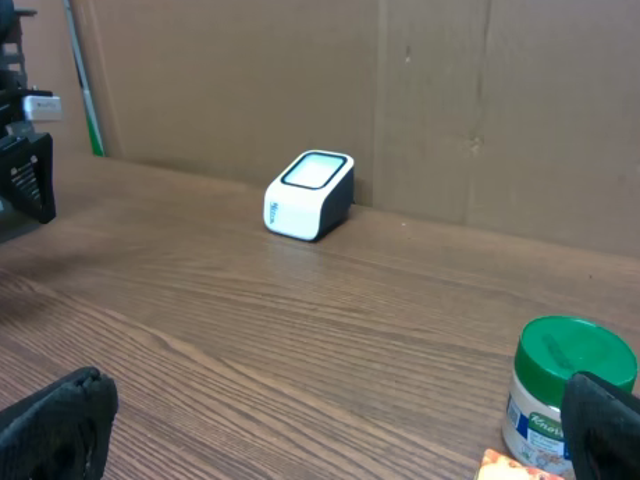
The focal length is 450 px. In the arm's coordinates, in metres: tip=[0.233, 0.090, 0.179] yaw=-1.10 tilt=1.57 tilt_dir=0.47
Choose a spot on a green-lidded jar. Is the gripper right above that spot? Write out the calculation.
Green-lidded jar: pixel (573, 344)
Spot straight below the gripper: below the image
Gap right in the image ≈ 0.140 m
Gap up in the image ≈ 0.151 m
Image right, in the arm's axes = (cos(yaw), sin(yaw)) = (cos(-1.10), sin(-1.10)) = (0.454, -0.891)
Image up, in the arm's axes = (-sin(yaw), cos(yaw)) = (0.891, 0.454)
Move = gap right * image right + gap up * image up = 0.140 * (0.454, -0.891) + 0.151 * (0.891, 0.454) = (0.198, -0.056) m
Target = tip + move = (0.233, 0.090) + (0.198, -0.056) = (0.431, 0.034) m
Distance to move = sqrt(0.198^2 + (-0.056)^2) = 0.206 m
Lined up (within 0.02 m)? 0.206 >= 0.02, so no
